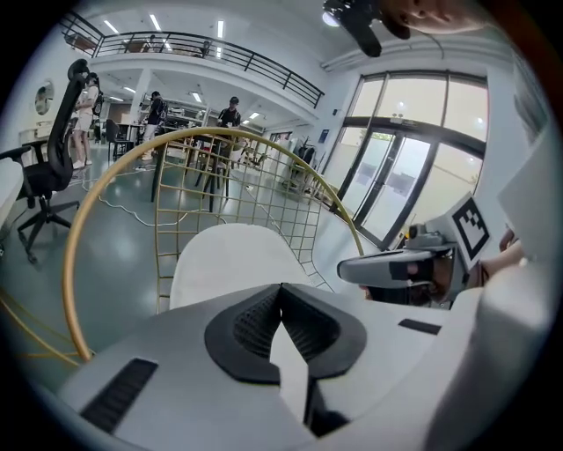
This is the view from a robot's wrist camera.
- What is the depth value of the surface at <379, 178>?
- Seen from the camera, the surface at <379, 178> lies at a depth of 2.41 meters.
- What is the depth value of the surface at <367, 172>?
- Seen from the camera, the surface at <367, 172> lies at a depth of 2.67 meters.
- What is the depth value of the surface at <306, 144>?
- Seen from the camera, the surface at <306, 144> lies at a depth of 3.92 meters.
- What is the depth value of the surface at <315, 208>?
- Seen from the camera, the surface at <315, 208> lies at a depth of 3.10 meters.
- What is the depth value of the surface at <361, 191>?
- Seen from the camera, the surface at <361, 191> lies at a depth of 2.80 meters.
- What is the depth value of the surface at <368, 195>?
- Seen from the camera, the surface at <368, 195> lies at a depth of 2.65 meters.
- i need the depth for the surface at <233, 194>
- Measured from the camera, the surface at <233, 194> is 2.00 meters away.
